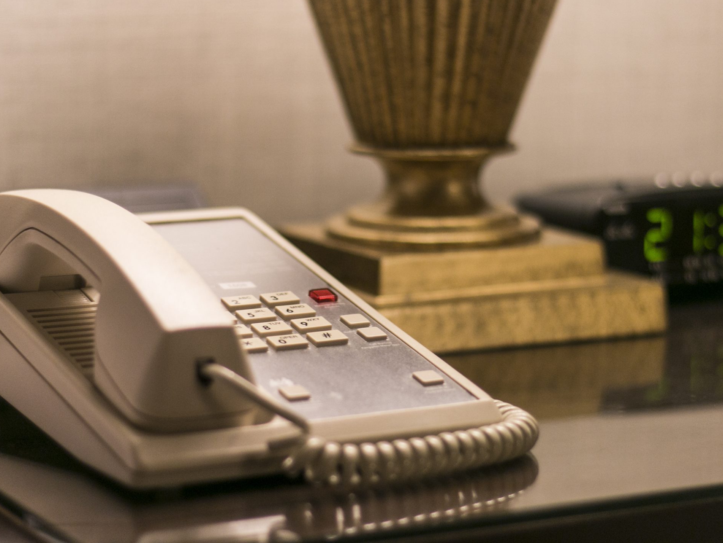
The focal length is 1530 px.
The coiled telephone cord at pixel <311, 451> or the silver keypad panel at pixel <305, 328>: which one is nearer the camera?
the coiled telephone cord
